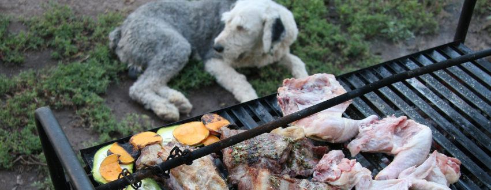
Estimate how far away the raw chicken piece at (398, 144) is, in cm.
99.0
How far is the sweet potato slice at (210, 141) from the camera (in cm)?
100.5
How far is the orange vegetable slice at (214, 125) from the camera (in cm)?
103.0
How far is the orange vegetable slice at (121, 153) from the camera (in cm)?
94.9
